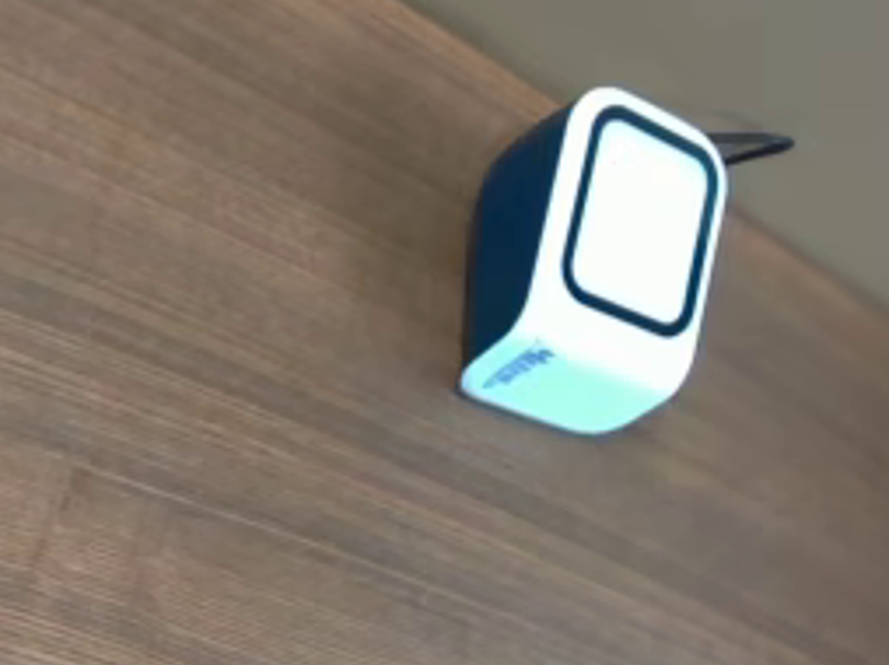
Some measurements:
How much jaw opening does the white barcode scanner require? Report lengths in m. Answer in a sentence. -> The breadth of the white barcode scanner is about 0.103 m.
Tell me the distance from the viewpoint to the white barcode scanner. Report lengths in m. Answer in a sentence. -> The camera's distance to the white barcode scanner comes out to 0.456 m.
